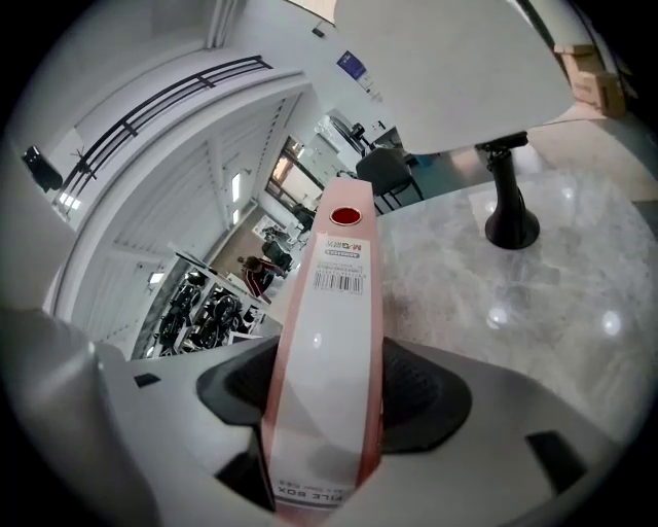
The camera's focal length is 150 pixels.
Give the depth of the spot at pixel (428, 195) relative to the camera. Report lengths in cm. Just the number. 161.1
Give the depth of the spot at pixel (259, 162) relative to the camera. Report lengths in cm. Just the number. 398.6
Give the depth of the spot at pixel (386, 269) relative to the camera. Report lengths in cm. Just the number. 36.5
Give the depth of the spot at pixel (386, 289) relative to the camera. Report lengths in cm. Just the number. 32.6
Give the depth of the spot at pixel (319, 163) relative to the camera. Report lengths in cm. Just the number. 302.1
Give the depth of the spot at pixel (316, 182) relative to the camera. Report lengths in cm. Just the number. 446.9
